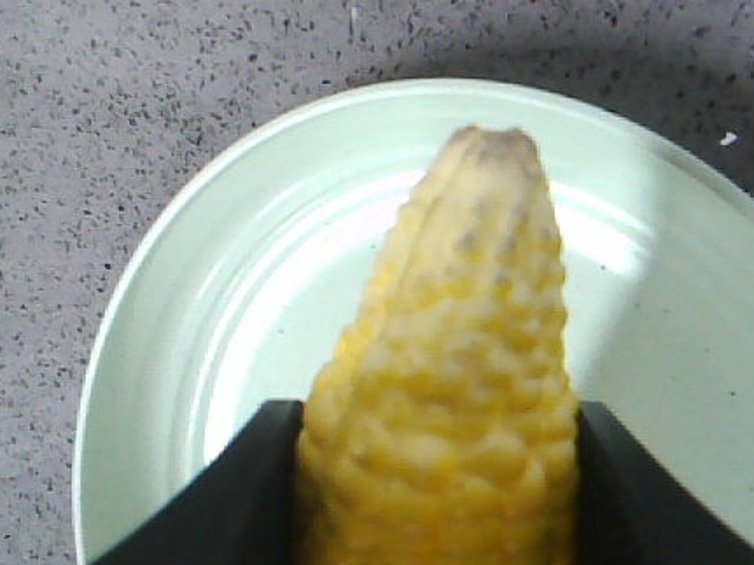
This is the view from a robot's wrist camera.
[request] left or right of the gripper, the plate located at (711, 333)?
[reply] right
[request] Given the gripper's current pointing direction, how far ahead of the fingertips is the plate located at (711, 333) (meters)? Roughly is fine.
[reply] 0.05 meters
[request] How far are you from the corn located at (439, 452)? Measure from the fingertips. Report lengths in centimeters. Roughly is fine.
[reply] 2 centimeters
